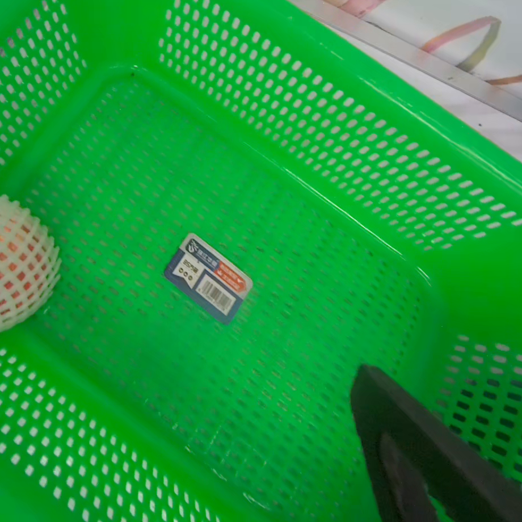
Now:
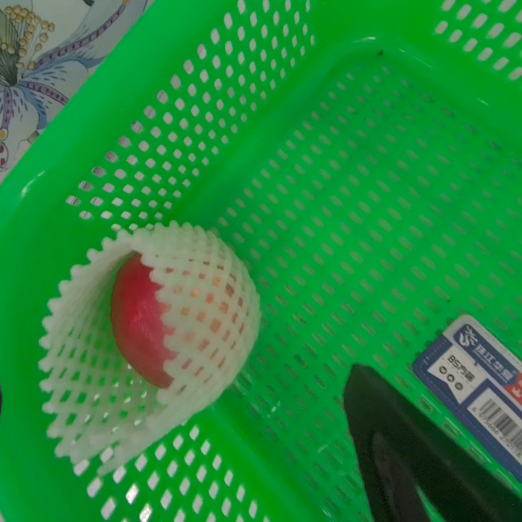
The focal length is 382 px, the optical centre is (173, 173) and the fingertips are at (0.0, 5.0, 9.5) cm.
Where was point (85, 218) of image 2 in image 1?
out of view
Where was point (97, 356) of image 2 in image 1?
out of view
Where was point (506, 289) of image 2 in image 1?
[211, 213]
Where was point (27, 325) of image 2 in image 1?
out of view
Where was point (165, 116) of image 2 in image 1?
out of view
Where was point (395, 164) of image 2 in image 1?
[146, 145]
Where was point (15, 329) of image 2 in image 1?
out of view
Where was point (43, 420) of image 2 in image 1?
out of view
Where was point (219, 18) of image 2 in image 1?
[2, 40]
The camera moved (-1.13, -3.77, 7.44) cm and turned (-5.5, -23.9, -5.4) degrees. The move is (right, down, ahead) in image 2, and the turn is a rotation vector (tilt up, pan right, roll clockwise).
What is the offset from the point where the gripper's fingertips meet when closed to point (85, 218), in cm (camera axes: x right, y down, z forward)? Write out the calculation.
Match in image 1: out of view, so can't triangulate
Estimated depth ≈ 15.6 cm
Right of the camera = (x - centre x) * depth / focal length = (85 - 173) * 15.6 / 382 = -3.6 cm
Down from the camera = (y - centre y) * depth / focal length = (218 - 173) * 15.6 / 382 = 1.8 cm
Offset = (right, down, depth) - fingertips = (-3.6, 1.8, 15.6) - (0.0, 5.0, 9.5) = (-3.6, -3.2, 6.1) cm
Between the fingers? no
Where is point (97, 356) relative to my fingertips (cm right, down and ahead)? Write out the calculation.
Match in image 1: out of view, so can't triangulate
Estimated depth ≈ 15.1 cm
Right of the camera ≈ -3.0 cm
Down from the camera ≈ 6.8 cm
Offset = (right, down, depth) - fingertips = (-3.0, 6.8, 15.1) - (0.0, 5.0, 9.5) = (-3.0, 1.8, 5.6) cm
Between the fingers? no
